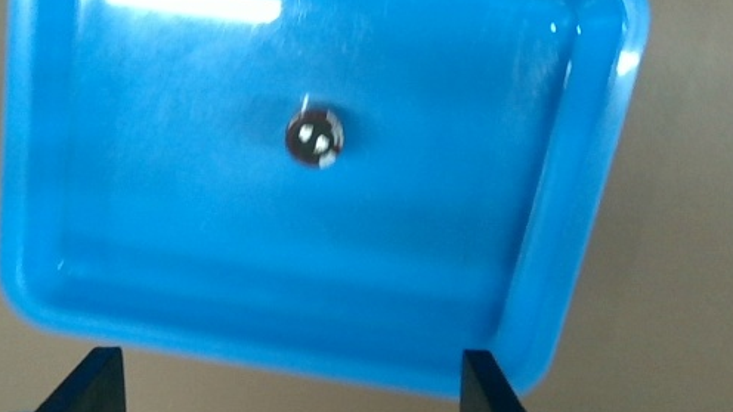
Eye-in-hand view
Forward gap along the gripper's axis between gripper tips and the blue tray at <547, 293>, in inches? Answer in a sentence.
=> For the fingertips to be even with the blue tray at <547, 293>, the arm must advance 6.8 inches.
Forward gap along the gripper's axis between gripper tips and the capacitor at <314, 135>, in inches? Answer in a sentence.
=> For the fingertips to be even with the capacitor at <314, 135>, the arm must advance 5.4 inches.
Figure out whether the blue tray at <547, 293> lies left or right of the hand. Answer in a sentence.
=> The side of the gripper that the blue tray at <547, 293> is on is the right.
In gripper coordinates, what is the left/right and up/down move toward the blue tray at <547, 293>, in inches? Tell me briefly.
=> Shift 5.5 inches right and 1.1 inches down.
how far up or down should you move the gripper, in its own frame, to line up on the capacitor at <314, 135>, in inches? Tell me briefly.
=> Go 2.6 inches up.
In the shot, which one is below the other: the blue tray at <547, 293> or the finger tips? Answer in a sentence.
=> In the shot, the finger tips are below the blue tray at <547, 293>.
